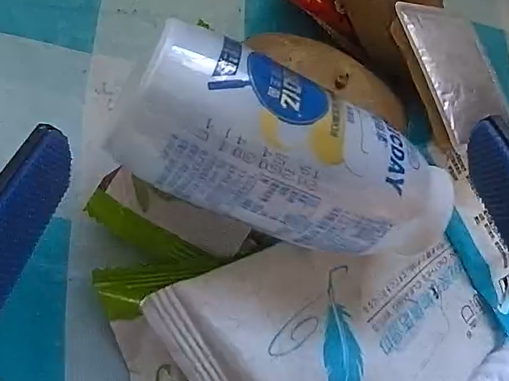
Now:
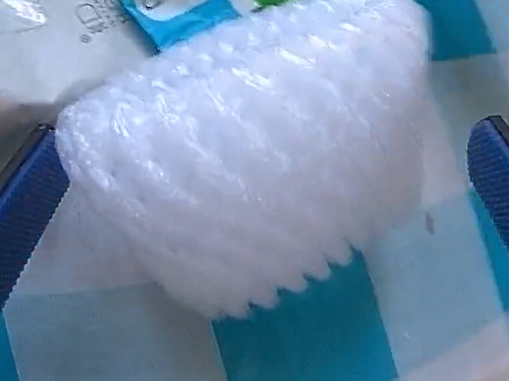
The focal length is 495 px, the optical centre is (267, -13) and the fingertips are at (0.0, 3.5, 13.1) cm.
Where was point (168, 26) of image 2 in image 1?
[508, 316]
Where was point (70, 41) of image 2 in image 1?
[463, 339]
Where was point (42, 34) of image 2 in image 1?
[450, 339]
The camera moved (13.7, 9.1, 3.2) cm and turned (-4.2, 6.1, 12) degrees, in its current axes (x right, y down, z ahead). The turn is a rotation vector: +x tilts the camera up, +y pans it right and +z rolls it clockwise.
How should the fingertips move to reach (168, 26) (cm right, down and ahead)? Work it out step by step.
In image 1: (508, 316)
Lens distortion: too large to triangulate
Depth ≈ 14.2 cm
Right of the camera = (x - centre x) * depth / focal length = (168 - 267) * 14.2 / 495 = -2.8 cm
Down from the camera = (y - centre y) * depth / focal length = (26 - (-13)) * 14.2 / 495 = 1.1 cm
Offset = (right, down, depth) - fingertips = (-2.8, 1.1, 14.2) - (0.0, 3.5, 13.1) = (-2.8, -2.4, 1.1) cm
Would closing now pinch that exact spot? no
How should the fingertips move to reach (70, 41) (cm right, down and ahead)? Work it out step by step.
In image 1: (463, 339)
Lens distortion: too large to triangulate
Depth ≈ 12.6 cm
Right of the camera ≈ -5.3 cm
Down from the camera ≈ 1.4 cm
Offset = (right, down, depth) - fingertips = (-5.3, 1.4, 12.6) - (0.0, 3.5, 13.1) = (-5.3, -2.1, -0.5) cm
Would closing now pinch that exact spot? no
